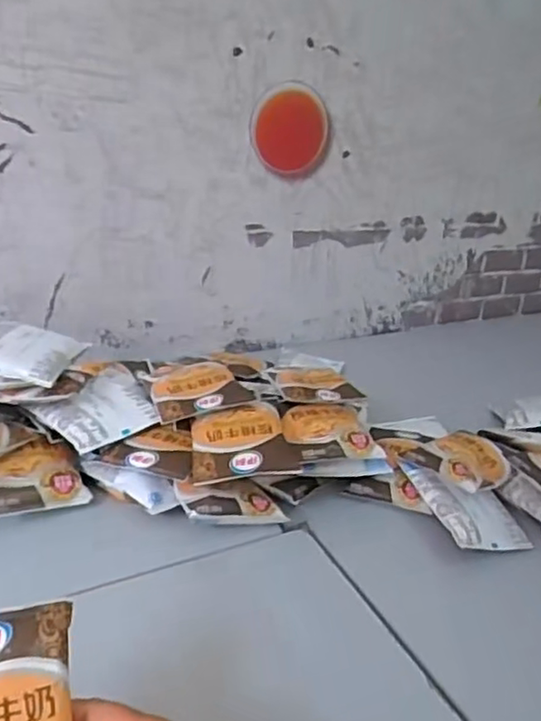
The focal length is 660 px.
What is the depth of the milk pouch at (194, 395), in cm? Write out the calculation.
Opposite edges: (159, 416), (253, 392)
Real span ≈ 10.4 cm
Span in pixels = sqrt((253 - 159)^2 + (416 - 392)^2) = 97 px
Depth = focal length * real span / span in pixels = 660 * 10.4 / 97 = 70.8 cm
